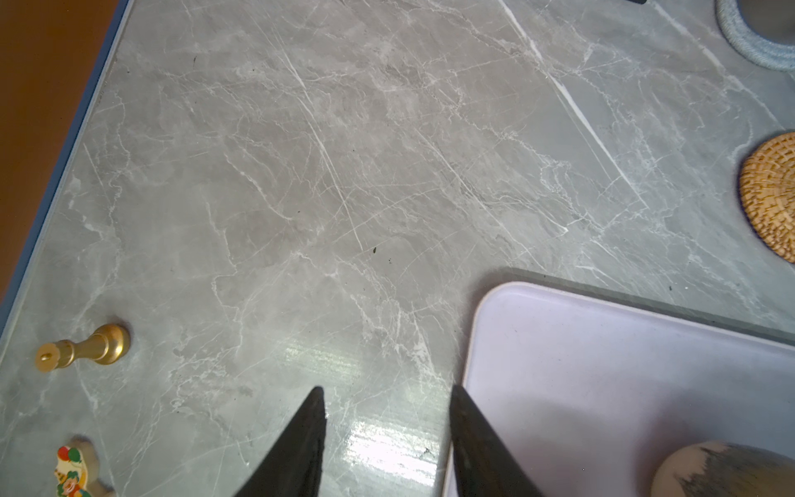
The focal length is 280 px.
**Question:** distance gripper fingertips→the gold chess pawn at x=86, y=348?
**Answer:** 249 millimetres.

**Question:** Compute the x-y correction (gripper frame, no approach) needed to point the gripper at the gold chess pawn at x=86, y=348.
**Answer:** Left 222 millimetres and down 68 millimetres.

